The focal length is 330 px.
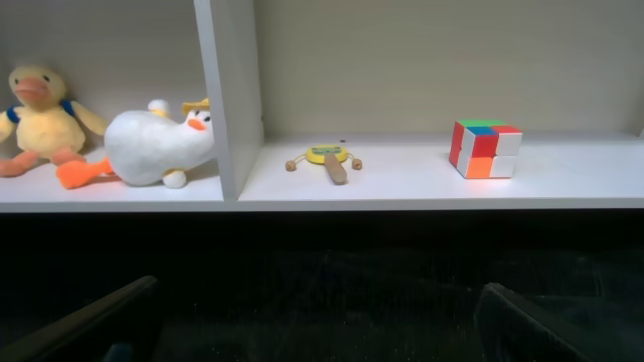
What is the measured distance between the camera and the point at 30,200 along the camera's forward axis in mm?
320

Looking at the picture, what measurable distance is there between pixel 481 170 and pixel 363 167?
0.125 m

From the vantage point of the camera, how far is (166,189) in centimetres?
33.7

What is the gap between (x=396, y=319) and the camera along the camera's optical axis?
0.297 m

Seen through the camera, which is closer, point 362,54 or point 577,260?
point 577,260

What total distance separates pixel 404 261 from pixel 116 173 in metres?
0.318

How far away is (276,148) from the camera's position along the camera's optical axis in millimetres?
439

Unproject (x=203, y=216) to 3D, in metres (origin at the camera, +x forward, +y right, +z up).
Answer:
(0.441, -0.156, -0.044)

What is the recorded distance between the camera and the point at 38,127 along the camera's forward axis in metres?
0.377

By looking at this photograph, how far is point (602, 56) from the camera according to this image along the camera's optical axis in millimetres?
434

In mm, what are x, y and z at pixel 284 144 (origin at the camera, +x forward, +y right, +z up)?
(453, -49, 55)

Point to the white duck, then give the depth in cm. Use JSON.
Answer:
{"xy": [151, 149], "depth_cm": 32.4}

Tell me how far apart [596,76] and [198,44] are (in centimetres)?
52.7

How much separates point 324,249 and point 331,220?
44mm

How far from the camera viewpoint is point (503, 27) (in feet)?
1.374

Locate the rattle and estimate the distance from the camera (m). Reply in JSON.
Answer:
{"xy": [327, 160], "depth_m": 0.384}

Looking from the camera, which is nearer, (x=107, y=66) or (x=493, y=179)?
(x=493, y=179)

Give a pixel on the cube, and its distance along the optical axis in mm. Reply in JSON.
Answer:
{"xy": [486, 149], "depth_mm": 332}

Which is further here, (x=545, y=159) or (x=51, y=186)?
(x=545, y=159)

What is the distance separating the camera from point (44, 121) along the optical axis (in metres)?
0.379
